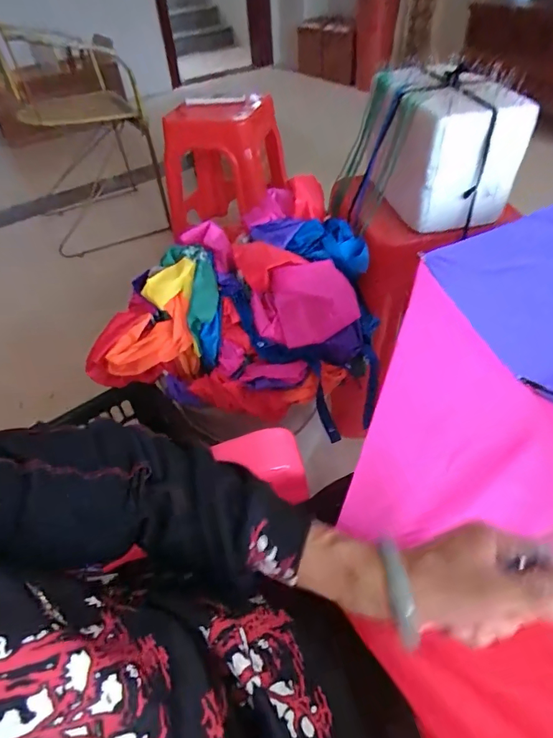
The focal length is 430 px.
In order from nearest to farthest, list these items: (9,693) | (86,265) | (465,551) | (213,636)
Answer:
(9,693) → (213,636) → (465,551) → (86,265)

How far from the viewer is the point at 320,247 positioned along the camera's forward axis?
27.48 inches

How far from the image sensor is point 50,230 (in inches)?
62.57

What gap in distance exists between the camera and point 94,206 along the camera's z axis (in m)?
1.71

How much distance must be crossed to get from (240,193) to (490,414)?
55.48 inches

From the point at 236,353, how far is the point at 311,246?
8.60 inches

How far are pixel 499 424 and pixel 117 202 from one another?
1.77 metres

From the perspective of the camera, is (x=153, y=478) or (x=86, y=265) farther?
(x=86, y=265)

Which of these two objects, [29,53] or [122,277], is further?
[29,53]

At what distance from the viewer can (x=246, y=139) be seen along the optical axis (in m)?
1.32

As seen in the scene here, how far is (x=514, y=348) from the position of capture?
532 millimetres

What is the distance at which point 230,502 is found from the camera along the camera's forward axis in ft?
1.10

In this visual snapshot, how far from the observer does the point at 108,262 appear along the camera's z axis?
5.202 ft

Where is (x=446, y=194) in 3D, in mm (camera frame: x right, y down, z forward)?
(265, -272, 663)

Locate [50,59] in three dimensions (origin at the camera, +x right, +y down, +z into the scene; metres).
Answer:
(-1.110, -1.521, 2.092)

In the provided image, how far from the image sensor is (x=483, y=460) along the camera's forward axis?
0.45 metres

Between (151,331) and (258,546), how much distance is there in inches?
20.38

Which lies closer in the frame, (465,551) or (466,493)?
(465,551)

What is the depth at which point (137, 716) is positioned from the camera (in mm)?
190

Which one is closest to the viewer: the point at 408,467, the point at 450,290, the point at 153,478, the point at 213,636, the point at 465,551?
the point at 213,636

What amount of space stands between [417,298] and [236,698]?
39.6 centimetres

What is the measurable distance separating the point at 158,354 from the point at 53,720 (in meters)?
0.61

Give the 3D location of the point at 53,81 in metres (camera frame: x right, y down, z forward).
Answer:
(-1.157, -1.493, 2.210)
